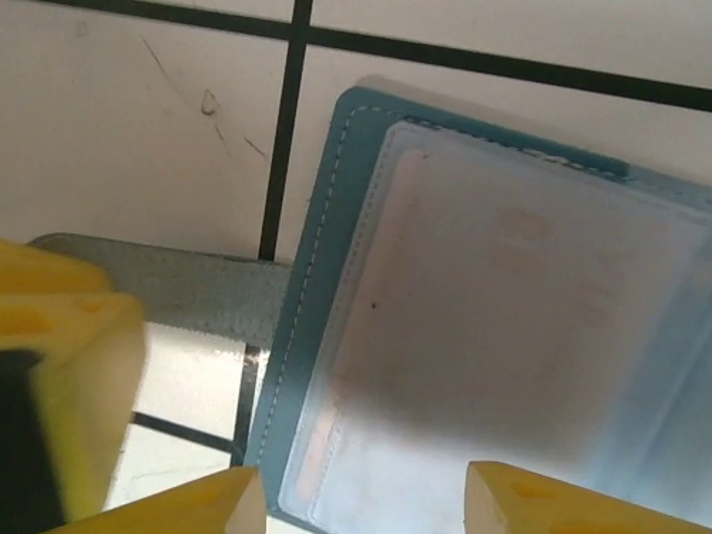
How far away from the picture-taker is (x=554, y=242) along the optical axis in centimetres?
11.1

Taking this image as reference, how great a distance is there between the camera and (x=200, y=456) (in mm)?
145

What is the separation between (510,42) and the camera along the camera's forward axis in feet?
0.363

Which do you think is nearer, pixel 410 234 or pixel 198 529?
pixel 198 529

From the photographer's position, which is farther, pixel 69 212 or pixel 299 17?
pixel 69 212

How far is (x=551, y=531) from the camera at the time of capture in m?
0.067

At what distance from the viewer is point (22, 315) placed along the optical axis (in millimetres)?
87

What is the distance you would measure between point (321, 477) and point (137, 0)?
116mm

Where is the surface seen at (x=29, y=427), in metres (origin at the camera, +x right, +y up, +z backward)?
(-0.044, -0.022, -0.074)

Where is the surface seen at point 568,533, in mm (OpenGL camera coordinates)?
(27, -33, -69)

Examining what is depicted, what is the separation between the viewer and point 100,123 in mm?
133

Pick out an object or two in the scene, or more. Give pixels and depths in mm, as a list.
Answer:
- teal folding card holder (335,225): 121 mm
- white tiled table (67,110): 134 mm
- pale pinkish card (507,325): 116 mm

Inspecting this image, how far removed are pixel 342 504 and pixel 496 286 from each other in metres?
0.063

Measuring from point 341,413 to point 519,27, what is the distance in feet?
0.290

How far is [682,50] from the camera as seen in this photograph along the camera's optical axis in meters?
0.104

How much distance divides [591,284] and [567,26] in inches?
1.95

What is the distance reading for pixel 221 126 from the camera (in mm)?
127

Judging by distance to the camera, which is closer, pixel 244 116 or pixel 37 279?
pixel 37 279
